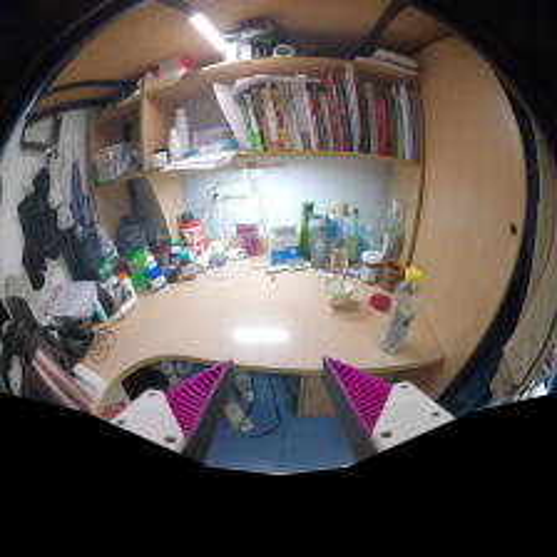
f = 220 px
Query: What distance is the light wooden desk @ [237, 317] from the camera at (centimeters)? Leave out the unit.
Result: 66.7
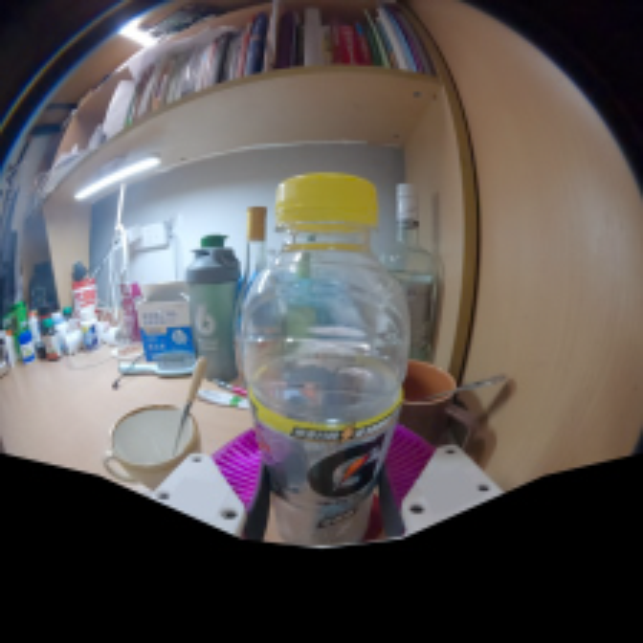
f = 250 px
Query: What distance is the bottle @ [322, 360] from the camera at (centimeters)? Leave out the unit.
Result: 6.8
